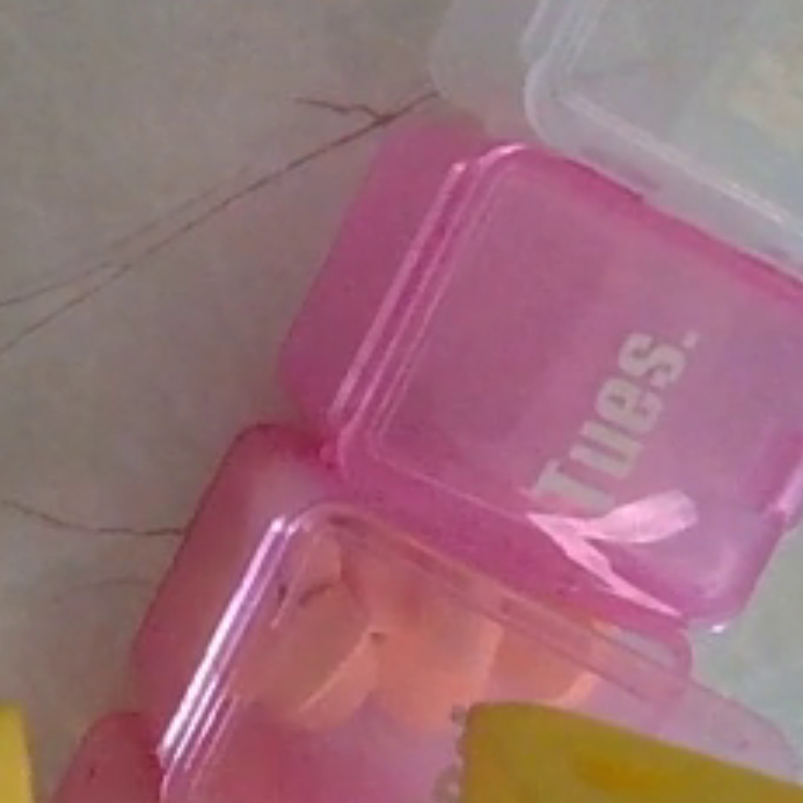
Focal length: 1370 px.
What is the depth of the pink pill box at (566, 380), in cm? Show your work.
True size ≈ 2.9 cm
Endpoints: (469, 562), (656, 213)
Apparent size = √((656 - 469)² + (562 - 213)²) = 396 px
Distance = focal length × true size / apparent size = 1370 × 2.9 / 396 = 10.0 cm
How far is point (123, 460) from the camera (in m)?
0.12
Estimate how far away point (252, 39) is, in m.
0.11
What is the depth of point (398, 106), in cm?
11.7
